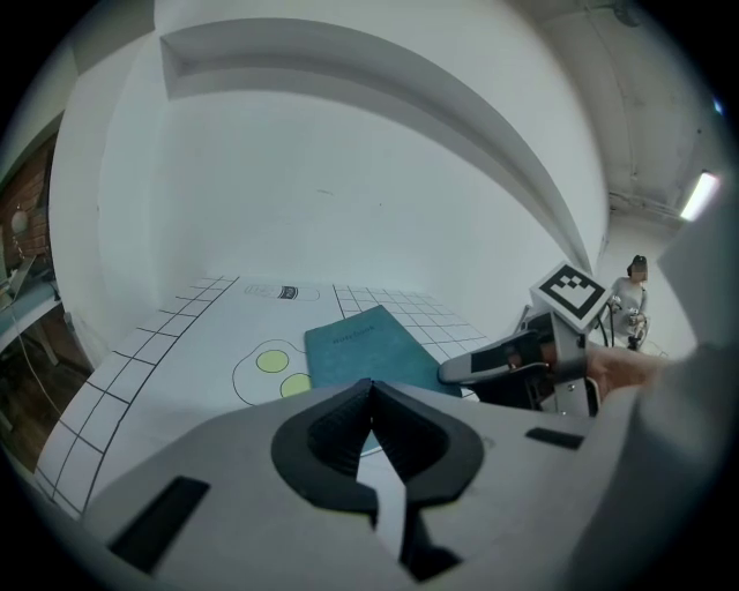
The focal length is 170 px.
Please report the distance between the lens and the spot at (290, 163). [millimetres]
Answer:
~389 mm
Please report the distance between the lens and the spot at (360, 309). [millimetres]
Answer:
~440 mm
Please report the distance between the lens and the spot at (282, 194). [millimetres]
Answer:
~417 mm
